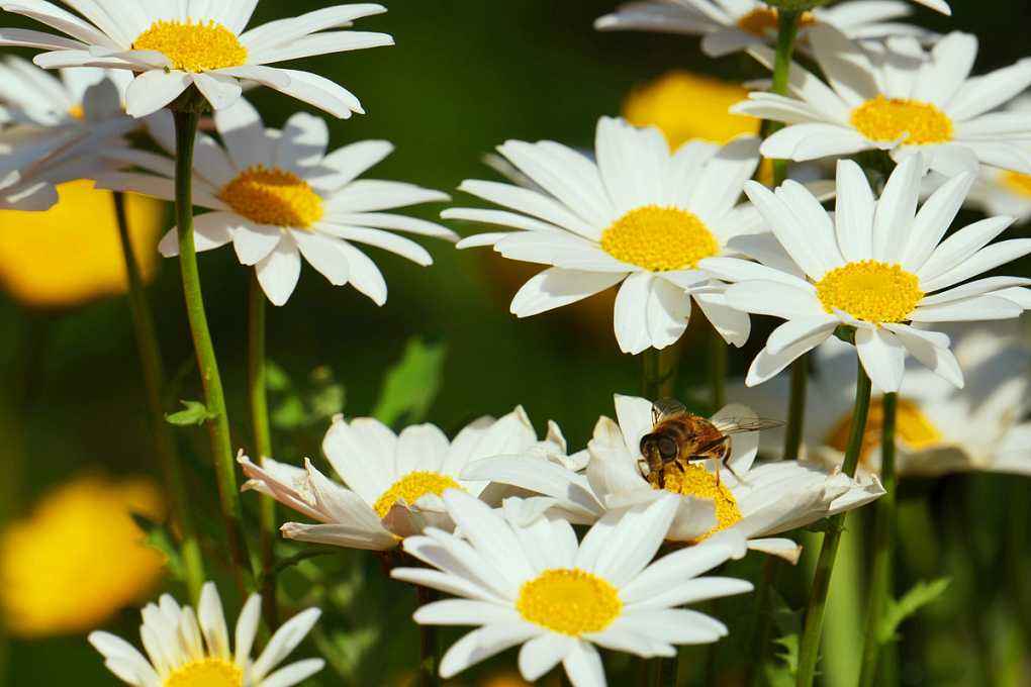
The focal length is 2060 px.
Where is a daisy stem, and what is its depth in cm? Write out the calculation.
Position in the image: (206, 350)
Opposite edges: (177, 110), (244, 588)
Size in pixels = sqrt((244 - 177)**2 + (588 - 110)**2) = 483 px
Physical size ~ 5.2 cm
Distance from the camera = focal length * physical size / size in pixels = 2060 * 5.2 / 483 = 22.2 cm
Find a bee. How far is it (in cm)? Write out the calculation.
Position in the image: (689, 438)
Opposite edges: (640, 448), (782, 422)
Size in pixels = sqrt((782 - 640)**2 + (448 - 422)**2) = 144 px
Physical size ~ 1.5 cm
Distance from the camera = focal length * physical size / size in pixels = 2060 * 1.5 / 144 = 21.5 cm
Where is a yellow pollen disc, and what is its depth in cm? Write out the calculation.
Position in the image: (660, 239)
Opposite edges: (601, 235), (718, 242)
Size in pixels = sqrt((718 - 601)**2 + (242 - 235)**2) = 117 px
Physical size ~ 1.4 cm
Distance from the camera = focal length * physical size / size in pixels = 2060 * 1.4 / 117 = 24.6 cm
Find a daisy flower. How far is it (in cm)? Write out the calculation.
Position in the image: (694, 484)
Opposite edges: (469, 466), (880, 493)
Size in pixels = sqrt((880 - 469)**2 + (493 - 466)**2) = 412 px
Physical size ~ 4.1 cm
Distance from the camera = focal length * physical size / size in pixels = 2060 * 4.1 / 412 = 20.5 cm
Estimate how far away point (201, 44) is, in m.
0.224
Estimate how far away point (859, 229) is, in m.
0.227
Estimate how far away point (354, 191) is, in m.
0.259
